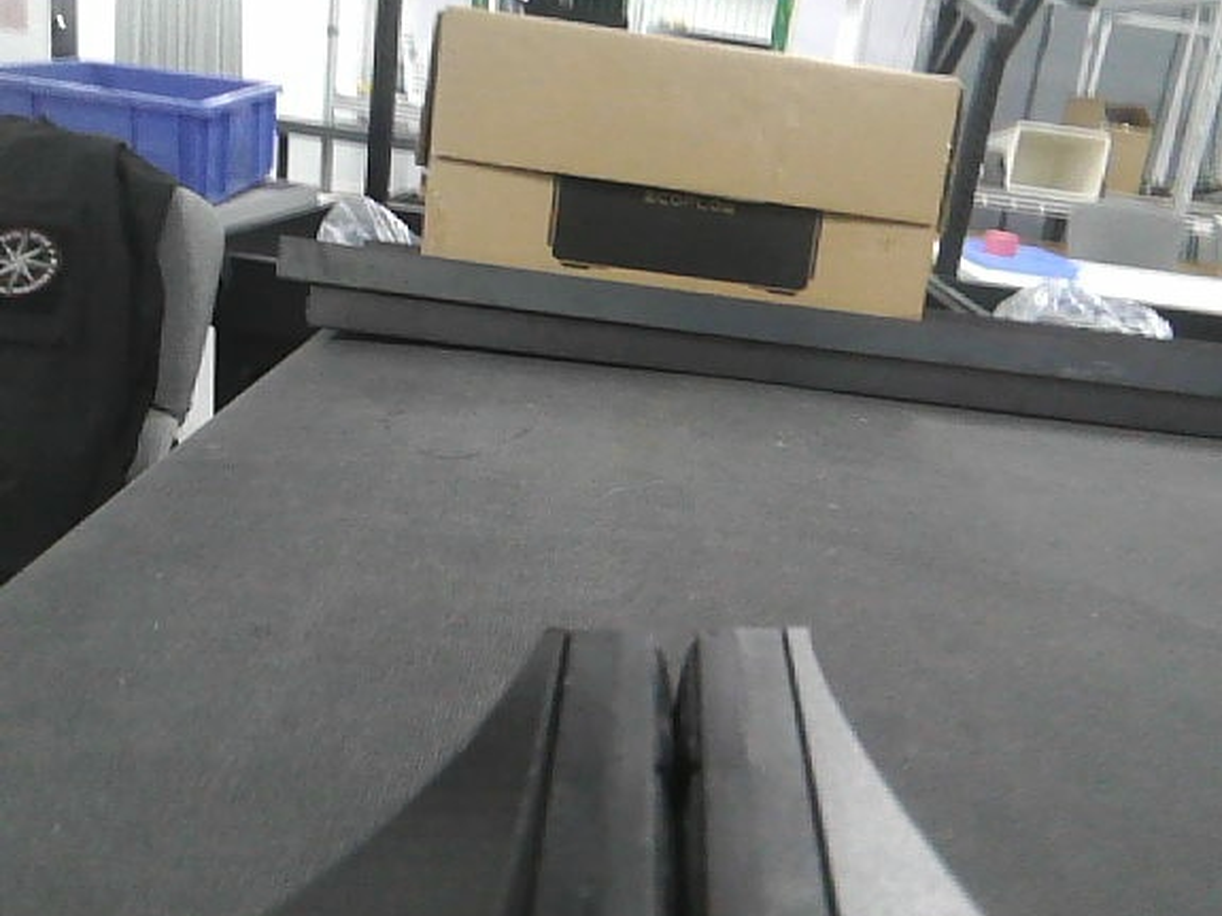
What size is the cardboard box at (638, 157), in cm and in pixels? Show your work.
Real size ≈ 44.4 cm
Opposite edges: (432, 129), (939, 200)
Size in pixels = √((939 - 432)² + (200 - 129)²) = 512 px
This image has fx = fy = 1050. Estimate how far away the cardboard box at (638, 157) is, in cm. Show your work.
Depth = focal length × real size / size in pixels = 1050 × 44.4 / 512 = 91.1 cm
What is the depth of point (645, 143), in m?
0.895
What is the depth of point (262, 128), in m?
1.554
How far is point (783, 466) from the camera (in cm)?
75.0
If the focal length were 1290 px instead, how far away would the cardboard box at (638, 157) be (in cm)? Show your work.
Depth = focal length × real size / size in pixels = 1290 × 44.4 / 512 = 111.9 cm
